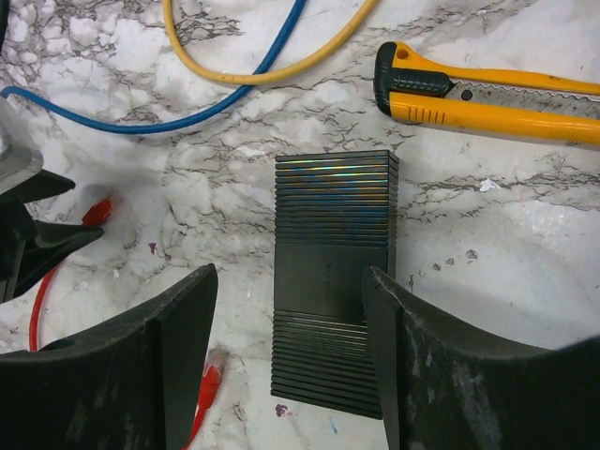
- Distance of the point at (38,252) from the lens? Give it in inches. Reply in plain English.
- Roughly 9.8 inches from the viewpoint.
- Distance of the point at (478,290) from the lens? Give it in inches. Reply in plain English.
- Roughly 7.7 inches from the viewpoint.
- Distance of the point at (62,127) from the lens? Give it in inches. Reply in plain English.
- Roughly 12.9 inches from the viewpoint.
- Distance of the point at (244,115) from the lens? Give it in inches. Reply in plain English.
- Roughly 9.9 inches from the viewpoint.
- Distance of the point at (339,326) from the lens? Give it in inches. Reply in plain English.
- Roughly 7.8 inches from the viewpoint.
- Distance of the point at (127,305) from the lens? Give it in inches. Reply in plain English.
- Roughly 11.6 inches from the viewpoint.
